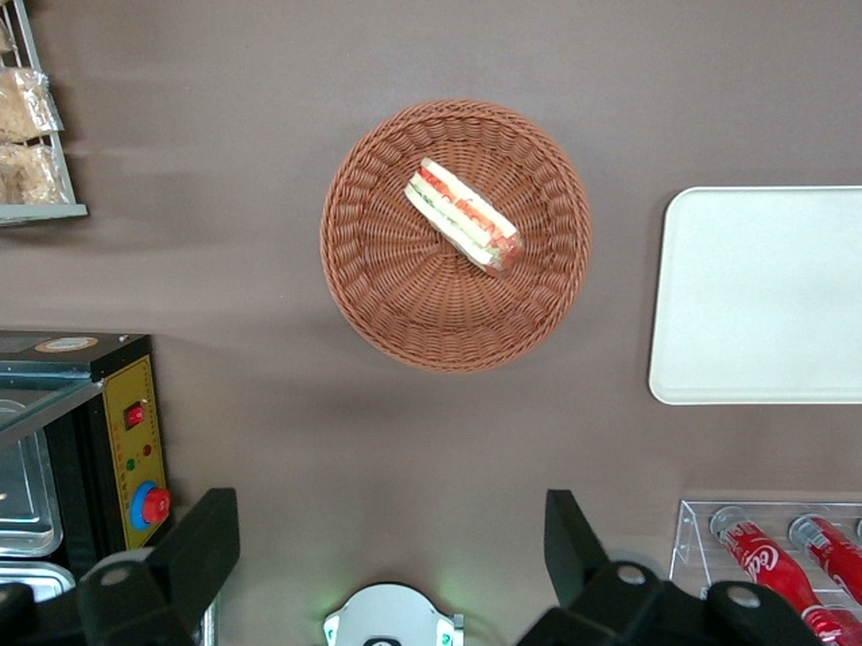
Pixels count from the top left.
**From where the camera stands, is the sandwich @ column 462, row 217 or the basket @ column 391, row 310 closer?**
Should be the sandwich.

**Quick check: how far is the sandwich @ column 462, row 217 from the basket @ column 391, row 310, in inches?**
approx 6.5 in

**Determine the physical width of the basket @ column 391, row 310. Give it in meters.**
Close to 0.292 m.

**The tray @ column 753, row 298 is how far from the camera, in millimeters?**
I'd say 627 mm.

